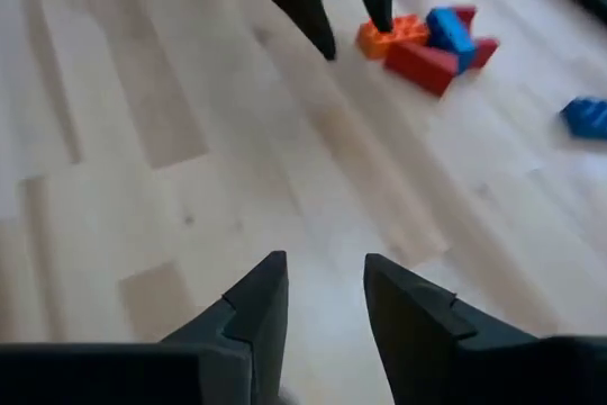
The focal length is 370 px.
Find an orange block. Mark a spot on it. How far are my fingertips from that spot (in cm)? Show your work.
Where the fingertips would meet: pixel (330, 264), depth: about 10.9 cm
Orange block: pixel (411, 32), depth: about 35.0 cm
Ahead = object depth - fingertip depth = 35.0 - 10.9 = 24.1 cm
Right of the fingertips: about 10.2 cm
Down from the fingertips: about -18.2 cm
Straight-line distance = sqrt(ahead^2 + right^2 + down^2) = sqrt(24.1^2 + 10.2^2 + (-18.2)^2) = 31.9 cm
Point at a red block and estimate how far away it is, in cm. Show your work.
Pixel: (486, 44)
Edges: (482, 67), (487, 37)
Span in the image = sqrt((487 - 482)^2 + (67 - 37)^2) = 30 px
Real span: about 3.0 cm
Depth = focal length * real span / span in the image = 370 * 3.0 / 30 = 37.0 cm
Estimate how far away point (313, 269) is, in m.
0.250
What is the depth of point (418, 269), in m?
0.257
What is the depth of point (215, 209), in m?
0.264
